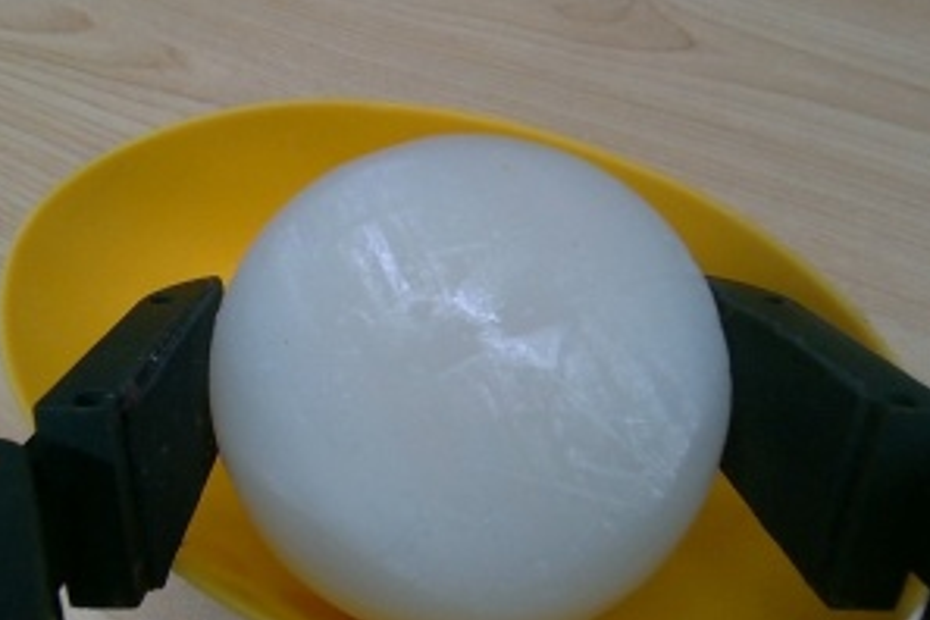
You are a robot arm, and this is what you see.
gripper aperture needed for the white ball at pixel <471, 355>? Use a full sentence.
To fit around the white ball at pixel <471, 355>, the fingers should spread 5.6 cm.
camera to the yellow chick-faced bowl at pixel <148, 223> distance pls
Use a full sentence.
The depth of the yellow chick-faced bowl at pixel <148, 223> is 11.5 cm.
